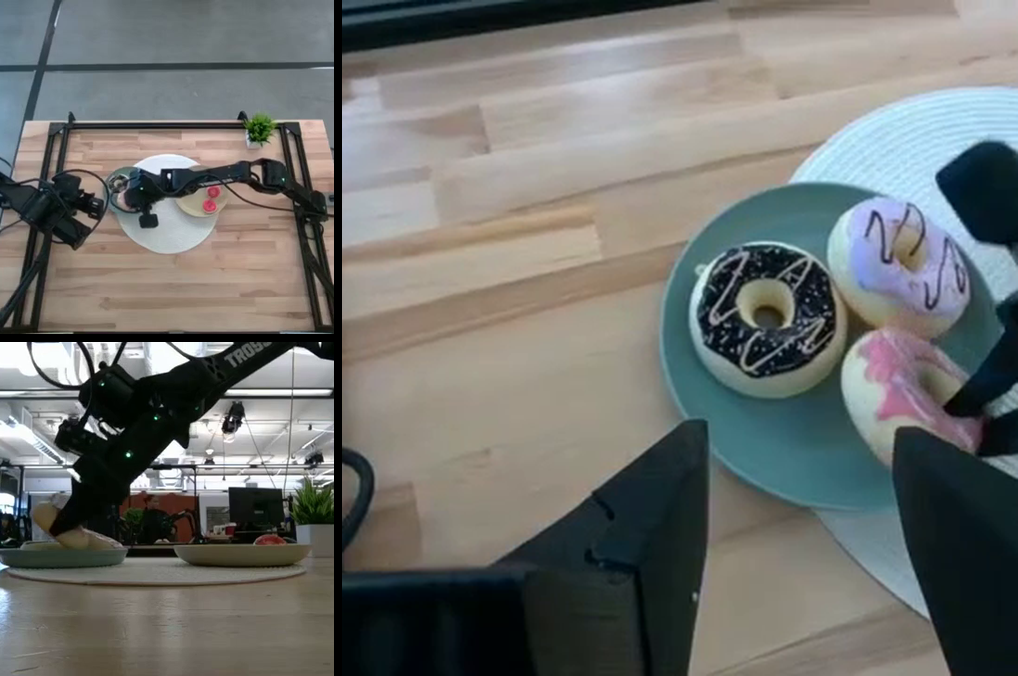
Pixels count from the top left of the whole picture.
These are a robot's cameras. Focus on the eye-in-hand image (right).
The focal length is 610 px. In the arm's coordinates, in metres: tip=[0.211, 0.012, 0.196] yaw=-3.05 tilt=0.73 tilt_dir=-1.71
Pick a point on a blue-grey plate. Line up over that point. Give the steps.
Blue-grey plate: at (714, 403)
Going straight down, the gripper lands at: (696, 526)
Gap right in the picture ≈ 0.008 m
Gap up in the picture ≈ 0.061 m
Picture right, in the arm's axes = (cos(yaw), sin(yaw)) = (cos(-3.05), sin(-3.05)) = (-0.996, -0.091)
Picture up, in the arm's axes = (-sin(yaw), cos(yaw)) = (0.091, -0.996)
Move = gap right · picture right + gap up · picture up = 0.008 · (-0.996, -0.091) + 0.061 · (0.091, -0.996) = (-0.002, -0.061) m
New position = tip + move = (0.211, 0.012) + (-0.002, -0.061) = (0.209, -0.049) m
Distance to move = √((-0.002)² + (-0.061)²) = 0.061 m
Lined up before the move (within 0.02 m)? 0.061 ≥ 0.02, so no
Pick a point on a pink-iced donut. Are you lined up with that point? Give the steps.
Pink-iced donut: at (901, 387)
Going straight down, the gripper lands at: (696, 526)
Gap right in the picture ≈ 0.078 m
Gap up in the picture ≈ 0.053 m
Picture right, in the arm's axes = (cos(yaw), sin(yaw)) = (cos(-3.05), sin(-3.05)) = (-0.996, -0.091)
Picture up, in the arm's axes = (-sin(yaw), cos(yaw)) = (0.091, -0.996)
Move = gap right · picture right + gap up · picture up = 0.078 · (-0.996, -0.091) + 0.053 · (0.091, -0.996) = (-0.073, -0.060) m
New position = tip + move = (0.211, 0.012) + (-0.073, -0.060) = (0.138, -0.048) m
Distance to move = √((-0.073)² + (-0.060)²) = 0.094 m
Lined up (within 0.02 m)? 0.094 ≥ 0.02, so no
